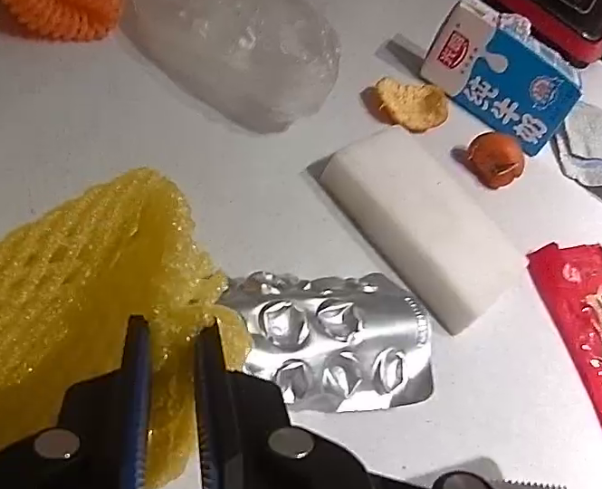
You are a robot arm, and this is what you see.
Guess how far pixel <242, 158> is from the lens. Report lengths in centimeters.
25.9 centimeters
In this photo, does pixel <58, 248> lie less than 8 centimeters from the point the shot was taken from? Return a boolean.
False
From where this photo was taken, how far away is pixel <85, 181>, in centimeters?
21.4 centimeters
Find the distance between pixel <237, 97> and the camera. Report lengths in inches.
10.4 inches
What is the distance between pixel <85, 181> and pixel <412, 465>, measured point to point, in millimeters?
170 millimeters
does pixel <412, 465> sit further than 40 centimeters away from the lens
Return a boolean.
False
